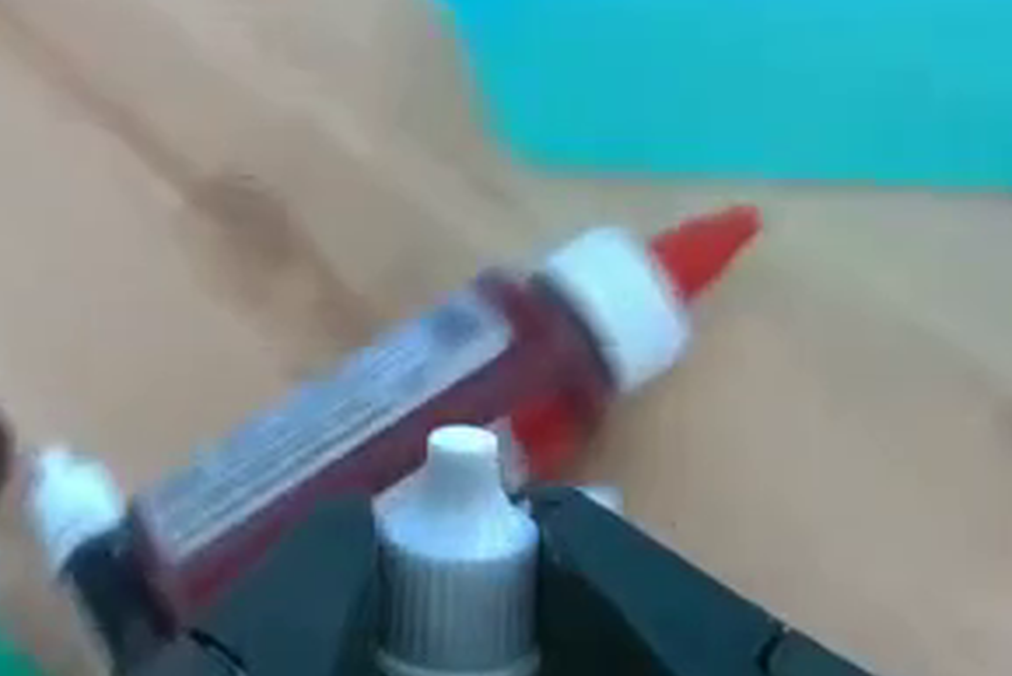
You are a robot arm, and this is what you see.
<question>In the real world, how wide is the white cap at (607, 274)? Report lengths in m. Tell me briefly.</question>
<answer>About 0.016 m.</answer>
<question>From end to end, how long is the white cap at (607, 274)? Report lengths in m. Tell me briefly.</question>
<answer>Maybe 0.027 m.</answer>
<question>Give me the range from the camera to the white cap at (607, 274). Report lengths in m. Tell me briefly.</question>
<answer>Its depth is about 0.192 m.</answer>
